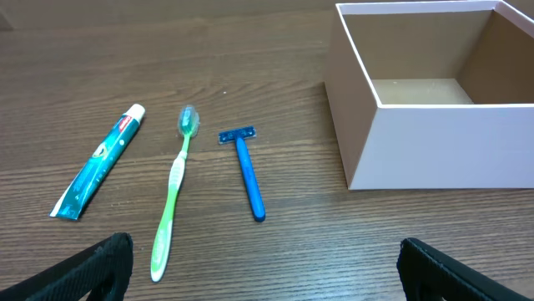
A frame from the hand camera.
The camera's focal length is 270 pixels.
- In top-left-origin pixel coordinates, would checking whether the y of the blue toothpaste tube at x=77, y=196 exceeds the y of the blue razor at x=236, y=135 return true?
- yes
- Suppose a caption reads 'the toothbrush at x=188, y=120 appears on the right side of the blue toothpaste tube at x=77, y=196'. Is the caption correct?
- yes
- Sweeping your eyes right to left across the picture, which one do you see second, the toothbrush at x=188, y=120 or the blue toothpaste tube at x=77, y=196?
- the blue toothpaste tube
